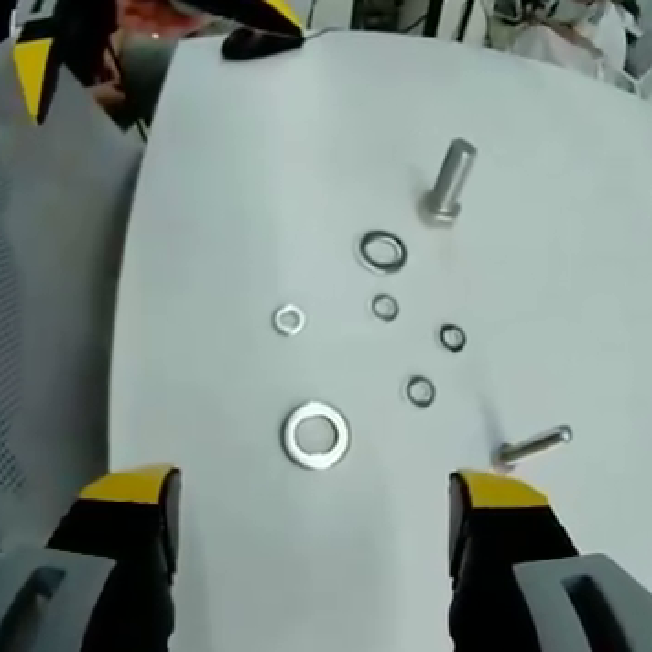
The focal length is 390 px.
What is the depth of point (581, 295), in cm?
24.6
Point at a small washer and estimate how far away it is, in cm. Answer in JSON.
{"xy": [310, 411], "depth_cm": 20.2}
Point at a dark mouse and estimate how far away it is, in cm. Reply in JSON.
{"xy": [244, 44], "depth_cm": 39.4}
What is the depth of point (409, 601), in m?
0.148
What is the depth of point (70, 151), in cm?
22.5
